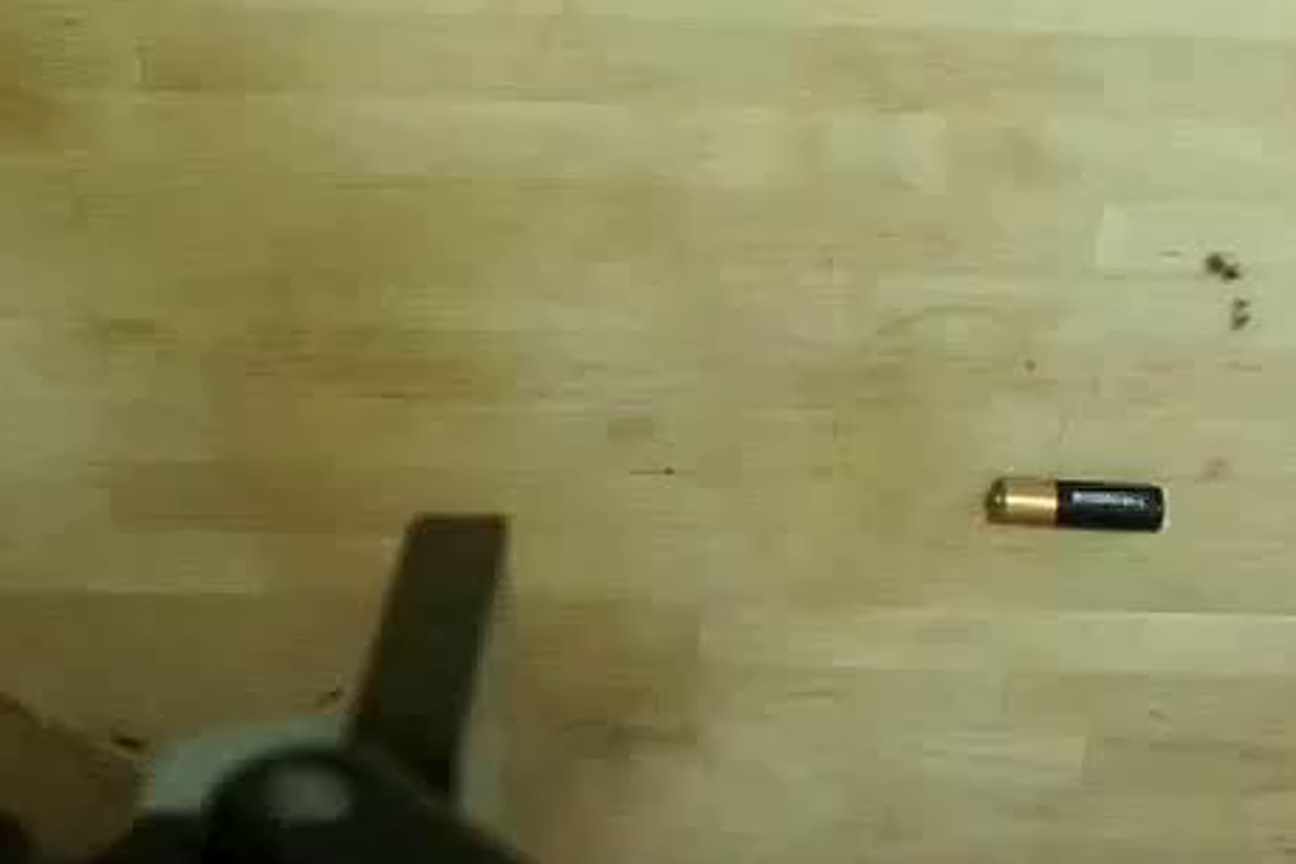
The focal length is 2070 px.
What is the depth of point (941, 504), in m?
0.624
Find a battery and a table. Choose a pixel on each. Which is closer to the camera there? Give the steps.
Battery: at (1080, 501), depth ≈ 62.0 cm
Table: at (684, 66), depth ≈ 55.2 cm
Compare the depths: 55.2 < 62.0
Closer to the camera: table
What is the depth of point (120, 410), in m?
0.601
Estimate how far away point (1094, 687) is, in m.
0.660
